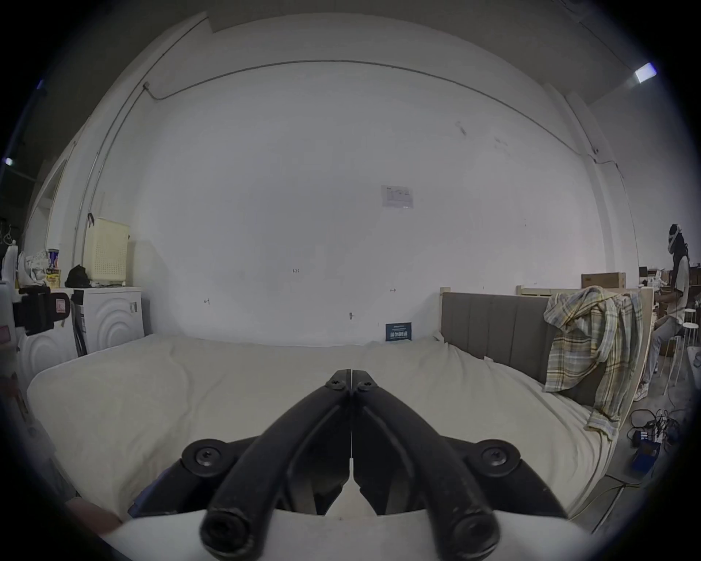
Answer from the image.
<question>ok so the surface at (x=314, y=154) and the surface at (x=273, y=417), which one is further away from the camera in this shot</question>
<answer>the surface at (x=314, y=154)</answer>
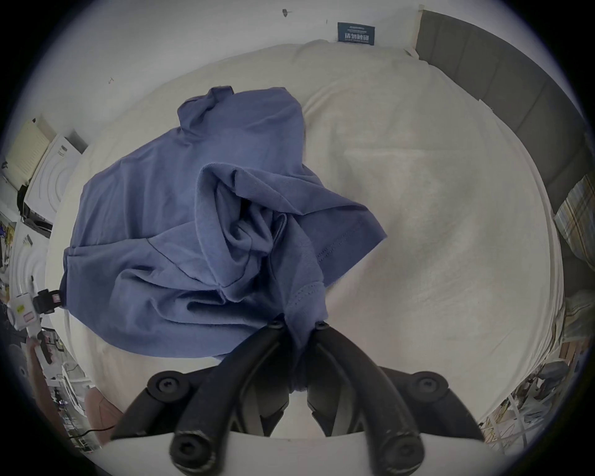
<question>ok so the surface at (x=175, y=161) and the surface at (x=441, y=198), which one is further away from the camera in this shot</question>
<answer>the surface at (x=175, y=161)</answer>
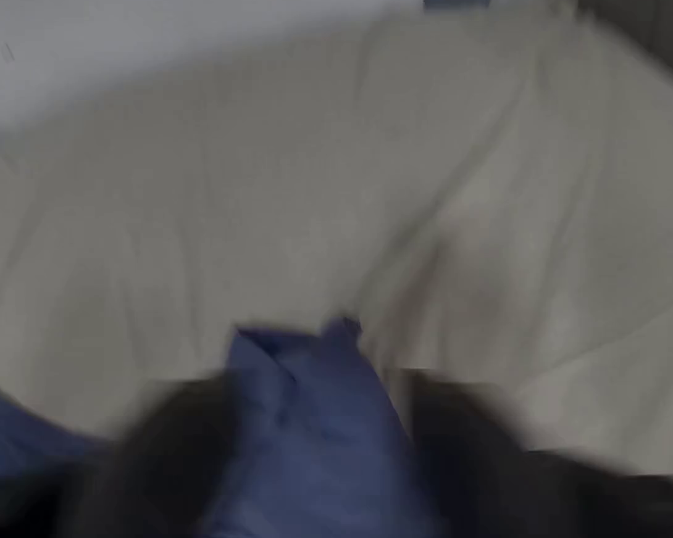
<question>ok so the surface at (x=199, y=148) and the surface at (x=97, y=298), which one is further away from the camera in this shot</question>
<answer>the surface at (x=199, y=148)</answer>
